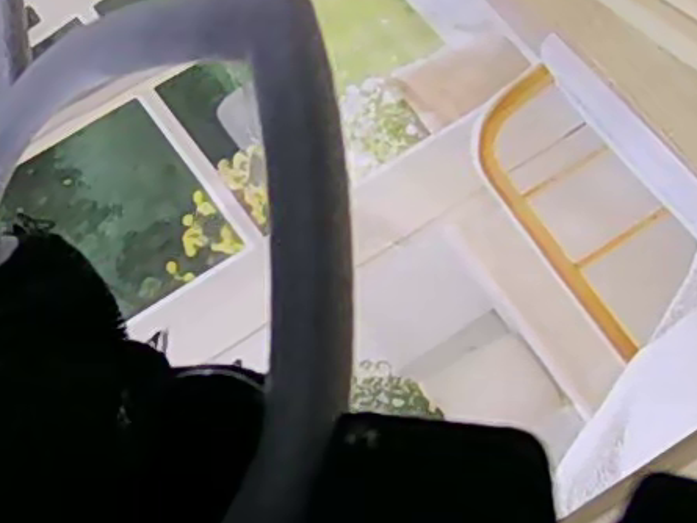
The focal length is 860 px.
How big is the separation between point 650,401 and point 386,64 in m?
0.263

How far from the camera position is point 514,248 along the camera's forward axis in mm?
569

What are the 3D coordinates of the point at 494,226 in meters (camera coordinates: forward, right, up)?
(0.572, 0.084, 0.020)

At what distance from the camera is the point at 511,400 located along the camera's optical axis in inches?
20.97

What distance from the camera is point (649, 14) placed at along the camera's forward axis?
436 millimetres

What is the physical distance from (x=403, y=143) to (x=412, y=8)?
10.0 cm

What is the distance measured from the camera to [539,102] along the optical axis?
60.5cm

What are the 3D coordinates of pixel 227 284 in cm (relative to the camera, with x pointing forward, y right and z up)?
(51.9, -7.3, -1.4)

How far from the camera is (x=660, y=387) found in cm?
54.1

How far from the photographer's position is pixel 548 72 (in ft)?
1.950

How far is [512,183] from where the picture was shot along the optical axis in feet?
1.913

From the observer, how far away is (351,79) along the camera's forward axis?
593 millimetres

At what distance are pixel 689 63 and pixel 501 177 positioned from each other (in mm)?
162

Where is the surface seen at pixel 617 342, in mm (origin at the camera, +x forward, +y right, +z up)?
(558, 152, -50)

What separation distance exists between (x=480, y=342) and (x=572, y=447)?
78 millimetres

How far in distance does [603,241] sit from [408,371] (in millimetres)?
148

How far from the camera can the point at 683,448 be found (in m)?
0.316
